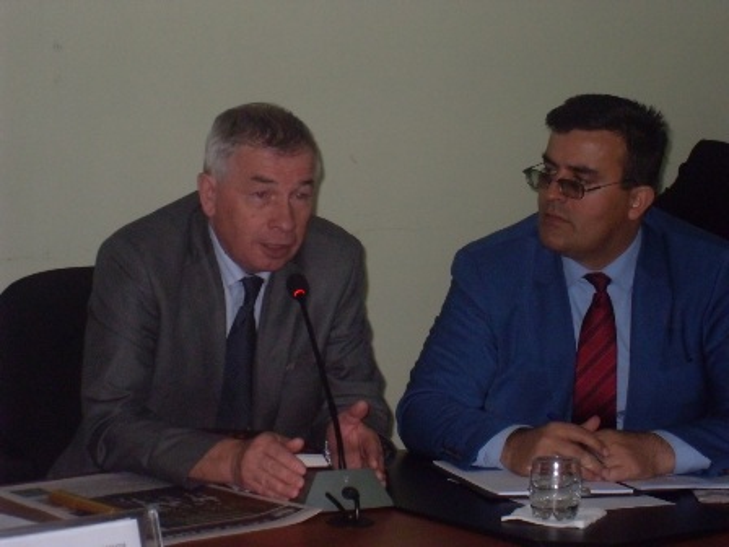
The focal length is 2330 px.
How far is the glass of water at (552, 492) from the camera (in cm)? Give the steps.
Edges: (556, 455), (556, 520)
Real size parallel to the image plane: about 8.7 cm
Apparent size = 520 - 455 = 65 px
Depth = focal length * real size / apparent size = 2330 * 8.7 / 65 = 311.9 cm
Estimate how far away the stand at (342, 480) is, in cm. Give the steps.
Edges: (289, 274), (378, 508)
Real size parallel to the image plane: about 34.4 cm
Apparent size = sqrt((378 - 289)^2 + (508 - 274)^2) = 250 px
Depth = focal length * real size / apparent size = 2330 * 34.4 / 250 = 320.6 cm
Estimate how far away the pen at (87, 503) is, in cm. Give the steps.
Edges: (49, 492), (115, 513)
Real size parallel to the image plane: about 9.3 cm
Apparent size = sqrt((115 - 49)^2 + (513 - 492)^2) = 69 px
Depth = focal length * real size / apparent size = 2330 * 9.3 / 69 = 314.0 cm
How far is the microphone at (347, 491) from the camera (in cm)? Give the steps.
Edges: (289, 274), (358, 527)
Real size parallel to the image plane: about 36.1 cm
Apparent size = sqrt((358 - 289)^2 + (527 - 274)^2) = 262 px
Depth = focal length * real size / apparent size = 2330 * 36.1 / 262 = 321.0 cm
